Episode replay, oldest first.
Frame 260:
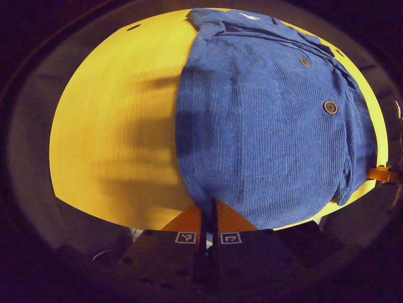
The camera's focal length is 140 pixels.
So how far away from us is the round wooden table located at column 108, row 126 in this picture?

16.7 centimetres.

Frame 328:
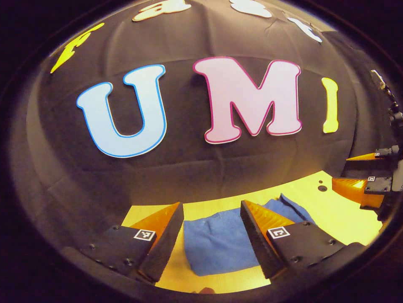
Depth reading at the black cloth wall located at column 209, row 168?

45.8 centimetres.

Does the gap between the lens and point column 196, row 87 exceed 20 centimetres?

Yes.

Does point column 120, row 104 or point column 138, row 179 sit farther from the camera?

Point column 138, row 179.

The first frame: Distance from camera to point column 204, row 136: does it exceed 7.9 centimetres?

Yes.

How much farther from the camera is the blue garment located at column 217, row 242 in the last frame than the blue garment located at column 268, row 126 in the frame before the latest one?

20.5 centimetres.

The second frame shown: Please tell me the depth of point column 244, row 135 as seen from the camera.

40.7 centimetres.

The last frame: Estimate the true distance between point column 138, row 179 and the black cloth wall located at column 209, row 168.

26.6 centimetres.

